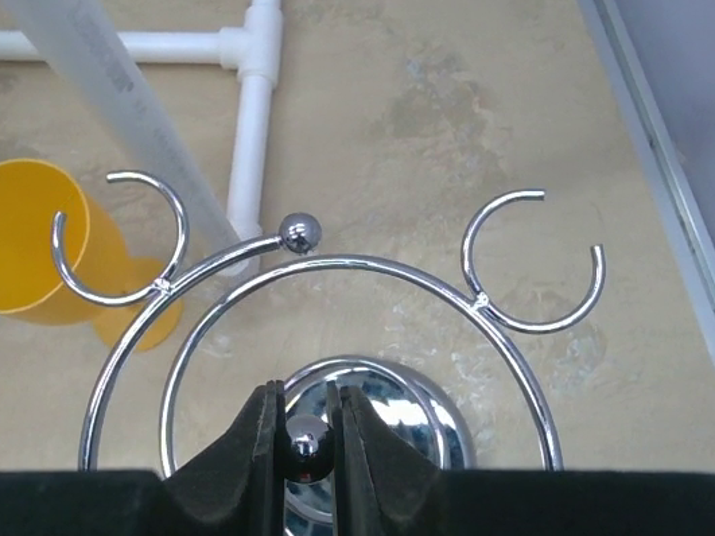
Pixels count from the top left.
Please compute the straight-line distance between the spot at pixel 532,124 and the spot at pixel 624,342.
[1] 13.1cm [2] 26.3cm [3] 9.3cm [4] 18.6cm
4
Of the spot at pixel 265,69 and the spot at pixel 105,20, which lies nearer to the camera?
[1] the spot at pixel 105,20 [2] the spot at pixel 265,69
1
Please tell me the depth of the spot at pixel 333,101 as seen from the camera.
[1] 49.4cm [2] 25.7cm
1
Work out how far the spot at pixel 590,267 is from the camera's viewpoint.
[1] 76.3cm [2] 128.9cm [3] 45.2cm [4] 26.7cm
3
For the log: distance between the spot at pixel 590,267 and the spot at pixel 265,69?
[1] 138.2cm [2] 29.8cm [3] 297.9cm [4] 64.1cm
2
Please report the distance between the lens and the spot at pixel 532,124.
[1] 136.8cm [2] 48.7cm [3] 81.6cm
2
